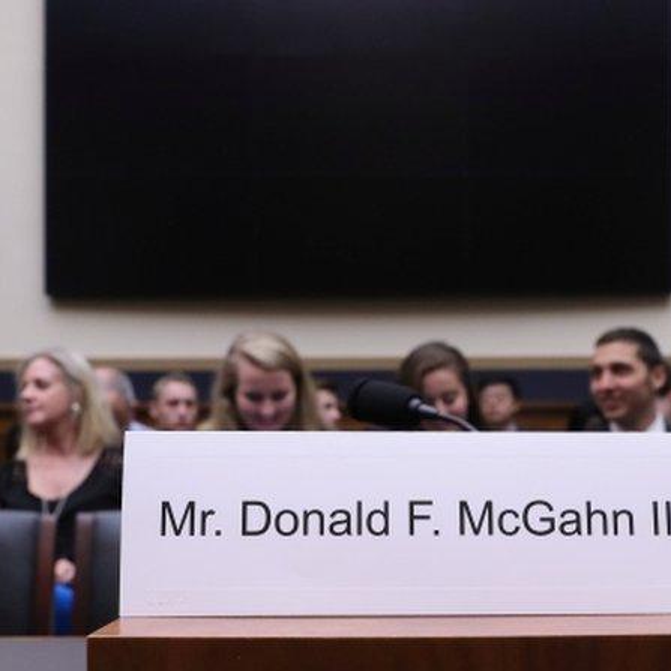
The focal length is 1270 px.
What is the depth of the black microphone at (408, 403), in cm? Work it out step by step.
Opposite edges: (344, 404), (477, 429)
Real size parallel to the image plane ~ 13.8 cm
Size in the image = sqrt((477 - 344)**2 + (429 - 404)**2) = 135 px
Depth = focal length * real size / size in the image = 1270 * 13.8 / 135 = 129.8 cm
